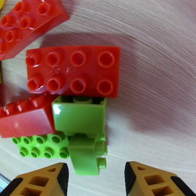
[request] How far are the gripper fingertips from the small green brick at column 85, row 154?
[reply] About 15 millimetres
